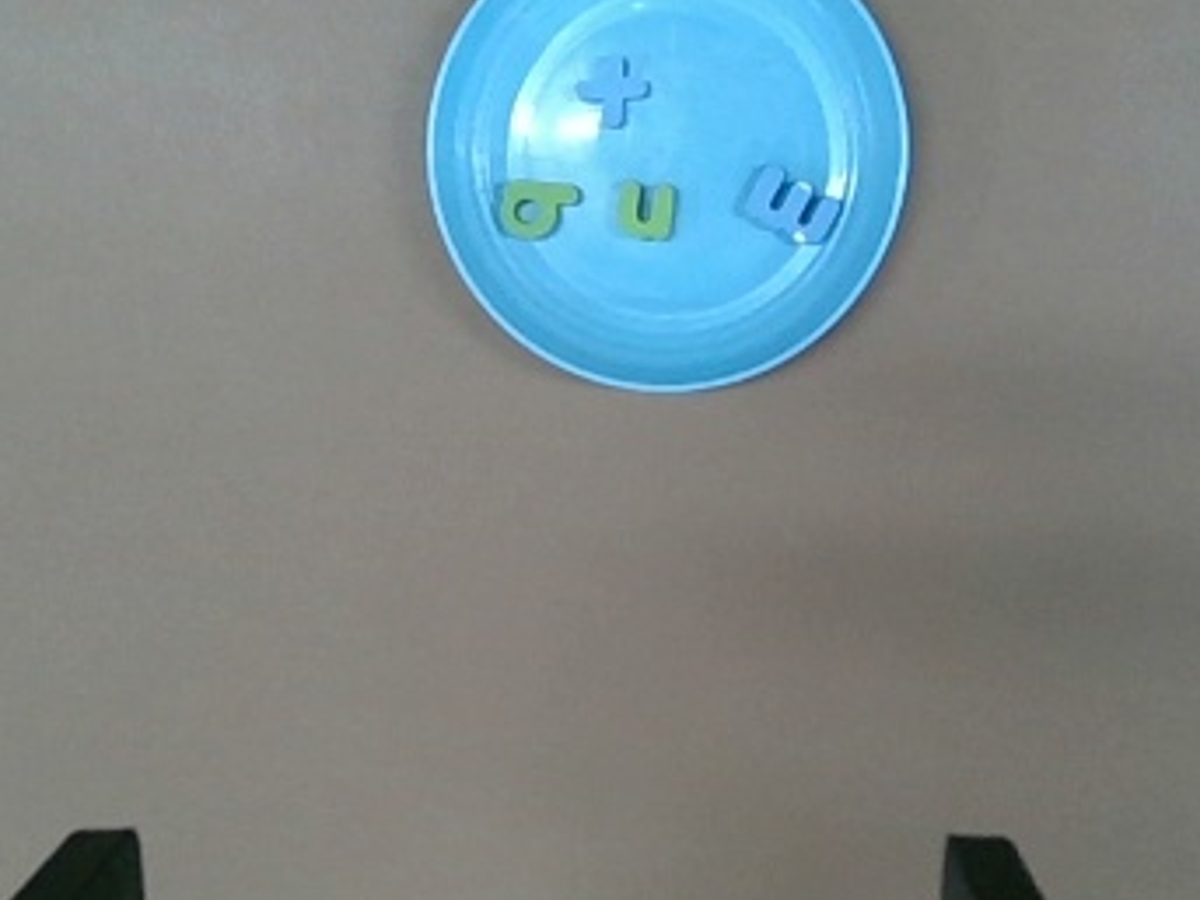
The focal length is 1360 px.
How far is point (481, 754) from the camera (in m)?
0.629
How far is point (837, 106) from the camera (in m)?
0.573
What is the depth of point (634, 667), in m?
0.621
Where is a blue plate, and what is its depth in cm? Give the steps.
Location: (666, 113)
Edge pixels: (428, 148), (907, 148)
Size in pixels = 907 − 428 = 479 px
True size ≈ 20.0 cm
Distance from the camera = focal length × true size / size in pixels = 1360 × 20.0 / 479 = 56.8 cm
